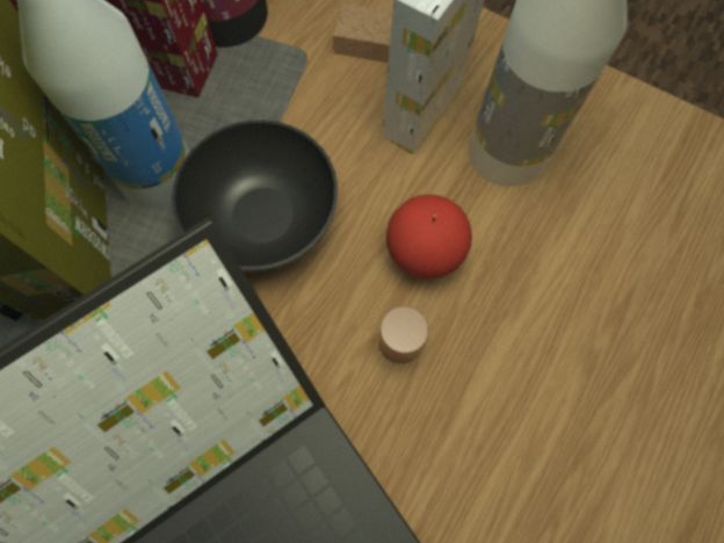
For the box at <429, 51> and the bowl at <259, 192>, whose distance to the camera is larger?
The bowl, I'd say.
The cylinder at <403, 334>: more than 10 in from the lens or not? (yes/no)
yes
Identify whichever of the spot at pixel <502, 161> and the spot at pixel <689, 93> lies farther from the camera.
It's the spot at pixel <689, 93>.
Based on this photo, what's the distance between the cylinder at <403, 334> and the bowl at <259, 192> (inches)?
The distance is about 7.9 in.
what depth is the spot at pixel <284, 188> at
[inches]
I'd say 23.2 in.
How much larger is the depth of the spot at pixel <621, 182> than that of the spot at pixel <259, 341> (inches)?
My estimate is 5.9 in.
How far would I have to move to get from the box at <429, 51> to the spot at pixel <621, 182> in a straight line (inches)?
~9.8 in
